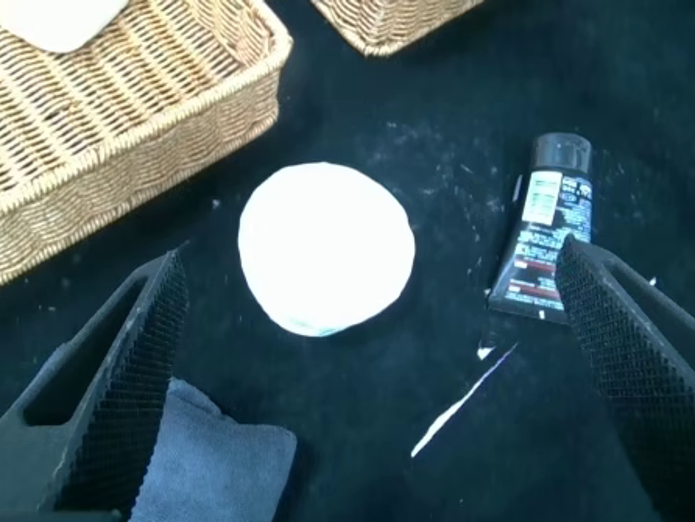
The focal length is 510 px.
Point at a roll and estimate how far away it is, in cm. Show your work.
Pixel: (326, 248)
Endpoints: (243, 272), (407, 217)
Size in the image = √((407 - 243)² + (272 - 217)²) = 173 px
Physical size ≈ 10.5 cm
Depth = focal length · physical size / size in the image = 510 · 10.5 / 173 = 31.0 cm
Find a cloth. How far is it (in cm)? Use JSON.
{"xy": [208, 491], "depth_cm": 23.1}
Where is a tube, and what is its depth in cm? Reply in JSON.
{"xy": [546, 226], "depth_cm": 33.8}
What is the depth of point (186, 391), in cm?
27.9
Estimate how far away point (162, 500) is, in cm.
23.0
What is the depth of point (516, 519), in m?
0.29
